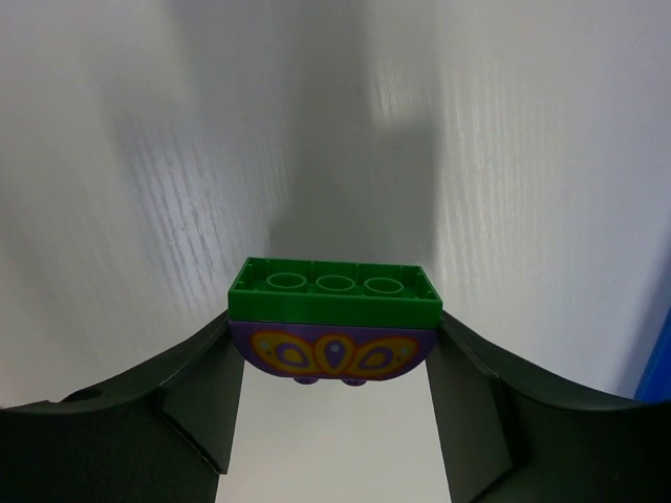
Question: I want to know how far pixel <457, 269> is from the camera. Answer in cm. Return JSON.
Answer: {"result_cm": 16.9}

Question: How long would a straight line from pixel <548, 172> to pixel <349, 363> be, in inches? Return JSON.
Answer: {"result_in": 4.1}

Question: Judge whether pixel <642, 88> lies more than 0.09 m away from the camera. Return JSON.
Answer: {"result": true}

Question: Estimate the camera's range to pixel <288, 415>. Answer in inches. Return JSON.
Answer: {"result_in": 7.7}

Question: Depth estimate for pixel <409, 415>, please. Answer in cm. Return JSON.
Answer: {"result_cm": 19.8}

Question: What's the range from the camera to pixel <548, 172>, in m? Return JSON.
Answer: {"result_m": 0.155}

